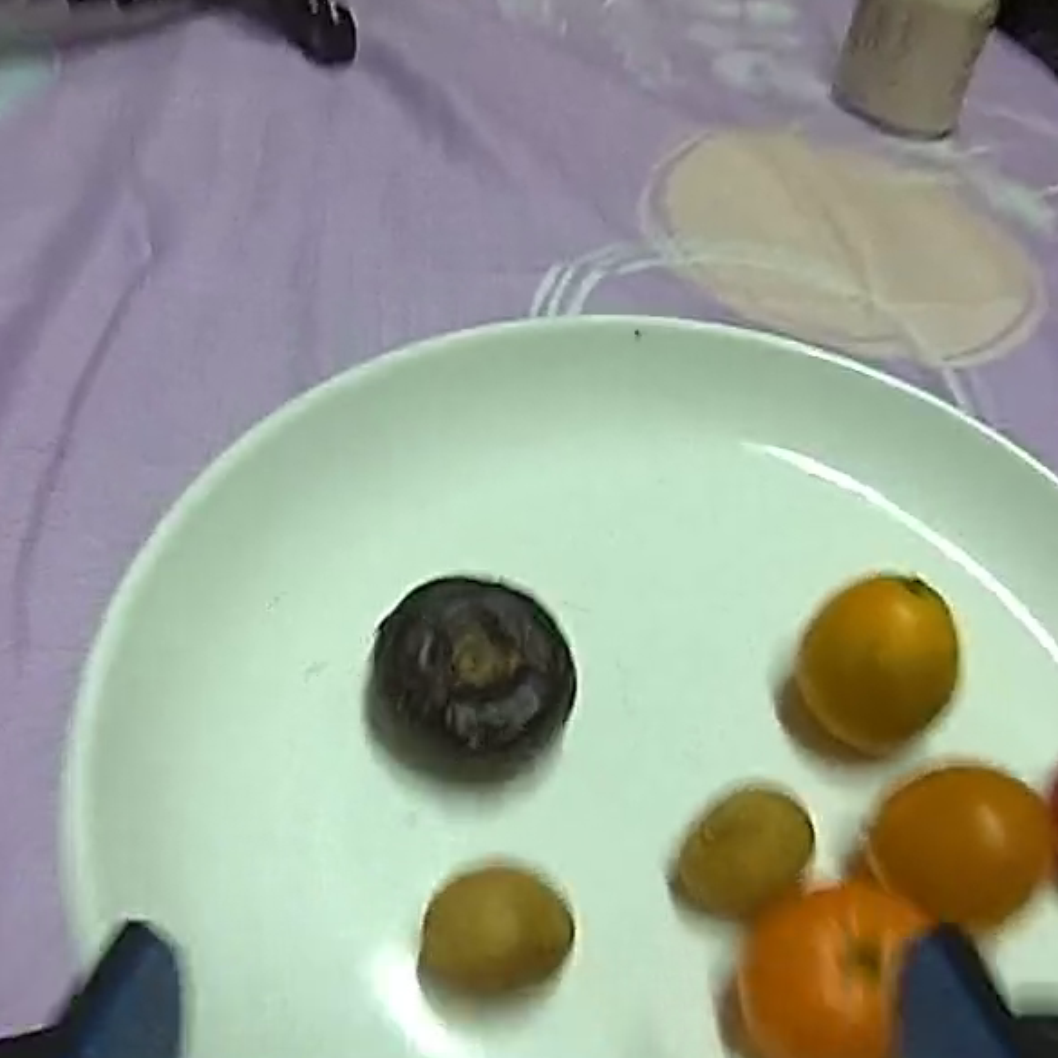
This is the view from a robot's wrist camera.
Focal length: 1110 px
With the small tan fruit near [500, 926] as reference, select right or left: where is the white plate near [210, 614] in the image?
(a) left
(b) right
a

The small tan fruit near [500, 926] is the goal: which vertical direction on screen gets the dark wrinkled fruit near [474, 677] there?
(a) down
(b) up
a

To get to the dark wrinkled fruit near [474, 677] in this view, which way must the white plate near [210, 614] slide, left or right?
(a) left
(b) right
b

